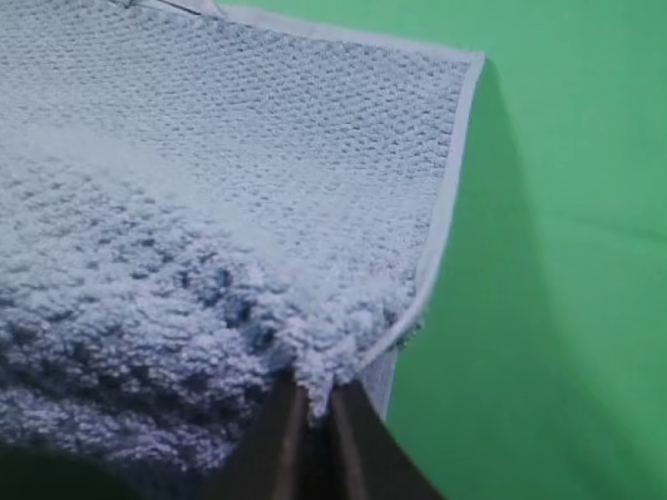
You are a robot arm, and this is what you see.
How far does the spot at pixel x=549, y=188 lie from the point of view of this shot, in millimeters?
353 millimeters

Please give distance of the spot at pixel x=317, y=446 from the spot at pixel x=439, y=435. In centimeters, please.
22.0 centimeters

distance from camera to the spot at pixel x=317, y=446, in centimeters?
10.8 centimeters

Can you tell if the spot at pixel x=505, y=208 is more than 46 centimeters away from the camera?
no

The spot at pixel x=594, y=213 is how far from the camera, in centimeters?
34.7 centimeters

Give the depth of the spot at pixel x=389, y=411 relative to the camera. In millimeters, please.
317 millimeters

